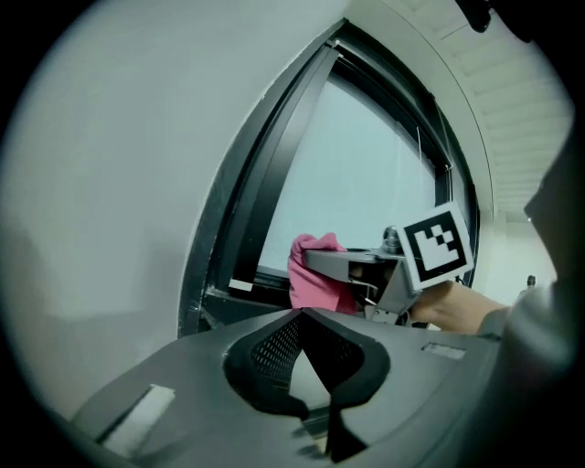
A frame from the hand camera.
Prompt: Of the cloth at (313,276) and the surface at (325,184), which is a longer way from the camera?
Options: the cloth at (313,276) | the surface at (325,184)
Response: the surface at (325,184)

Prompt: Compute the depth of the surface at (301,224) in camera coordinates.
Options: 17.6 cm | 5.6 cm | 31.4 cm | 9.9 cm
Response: 31.4 cm

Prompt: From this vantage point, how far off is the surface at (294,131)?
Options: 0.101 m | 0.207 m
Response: 0.207 m

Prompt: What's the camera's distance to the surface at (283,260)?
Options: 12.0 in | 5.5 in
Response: 12.0 in

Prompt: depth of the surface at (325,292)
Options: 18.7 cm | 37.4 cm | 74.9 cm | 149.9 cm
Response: 18.7 cm

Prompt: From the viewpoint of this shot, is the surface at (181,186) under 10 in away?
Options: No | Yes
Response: Yes

